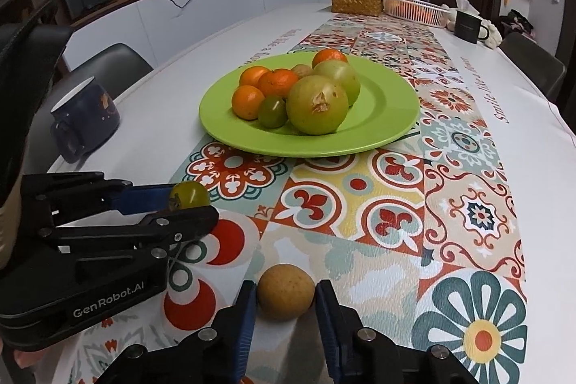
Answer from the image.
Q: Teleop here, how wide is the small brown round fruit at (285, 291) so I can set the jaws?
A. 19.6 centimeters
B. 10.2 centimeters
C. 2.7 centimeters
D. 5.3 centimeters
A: C.
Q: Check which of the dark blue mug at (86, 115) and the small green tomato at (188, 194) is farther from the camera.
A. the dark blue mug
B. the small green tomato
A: A.
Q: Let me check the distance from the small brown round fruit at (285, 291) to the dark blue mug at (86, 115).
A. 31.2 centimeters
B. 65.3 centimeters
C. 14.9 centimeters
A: A.
